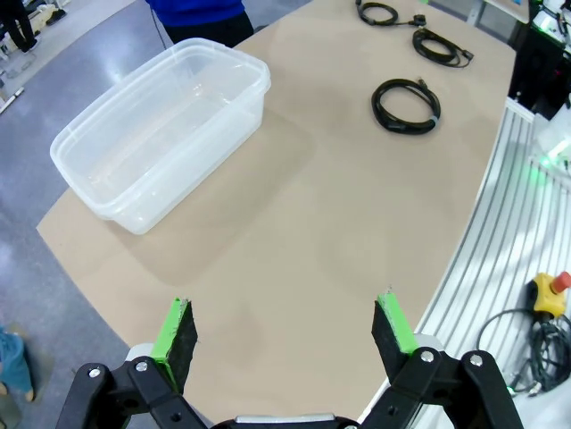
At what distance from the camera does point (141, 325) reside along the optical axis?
39.6 centimetres

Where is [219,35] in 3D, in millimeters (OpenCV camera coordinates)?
(-181, -516, 792)

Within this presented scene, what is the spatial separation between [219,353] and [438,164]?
457 millimetres

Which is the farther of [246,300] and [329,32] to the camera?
[329,32]

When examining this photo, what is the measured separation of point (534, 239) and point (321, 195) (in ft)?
1.822

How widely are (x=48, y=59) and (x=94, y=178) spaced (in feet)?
9.845

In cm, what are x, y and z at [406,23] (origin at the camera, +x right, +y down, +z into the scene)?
(33.6, -54.1, 73.5)

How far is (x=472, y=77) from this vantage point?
25.11 inches

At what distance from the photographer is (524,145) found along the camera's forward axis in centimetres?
73.3

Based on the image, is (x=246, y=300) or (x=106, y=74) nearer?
(x=246, y=300)

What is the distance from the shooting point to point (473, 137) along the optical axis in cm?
54.5

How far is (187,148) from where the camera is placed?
390 mm

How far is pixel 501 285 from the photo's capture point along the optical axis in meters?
0.559

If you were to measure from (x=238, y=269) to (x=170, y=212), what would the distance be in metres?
0.142

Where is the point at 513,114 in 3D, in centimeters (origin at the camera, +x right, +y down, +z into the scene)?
(71.2, -32.7, 79.1)

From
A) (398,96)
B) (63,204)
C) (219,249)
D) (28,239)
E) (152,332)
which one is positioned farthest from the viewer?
(28,239)

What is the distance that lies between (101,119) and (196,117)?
17.2cm

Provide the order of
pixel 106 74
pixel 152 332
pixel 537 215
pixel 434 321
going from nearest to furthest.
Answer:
pixel 152 332 < pixel 434 321 < pixel 537 215 < pixel 106 74

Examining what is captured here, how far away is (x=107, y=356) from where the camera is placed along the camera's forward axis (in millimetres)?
1167

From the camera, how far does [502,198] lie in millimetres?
653

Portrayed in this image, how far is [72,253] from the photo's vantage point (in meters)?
0.445

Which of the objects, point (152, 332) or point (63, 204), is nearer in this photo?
point (152, 332)

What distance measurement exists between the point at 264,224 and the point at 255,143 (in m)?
0.153
